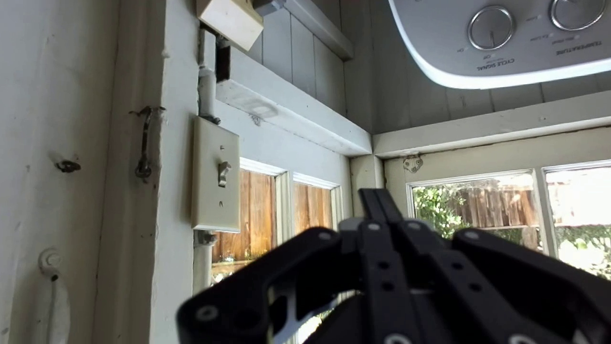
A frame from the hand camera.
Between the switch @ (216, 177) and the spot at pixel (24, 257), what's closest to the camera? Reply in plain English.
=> The spot at pixel (24, 257) is in front.
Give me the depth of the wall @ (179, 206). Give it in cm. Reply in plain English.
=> Estimated at 32cm.
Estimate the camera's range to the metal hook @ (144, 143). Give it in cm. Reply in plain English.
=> 32cm.
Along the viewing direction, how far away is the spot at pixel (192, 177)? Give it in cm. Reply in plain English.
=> It's about 34cm away.
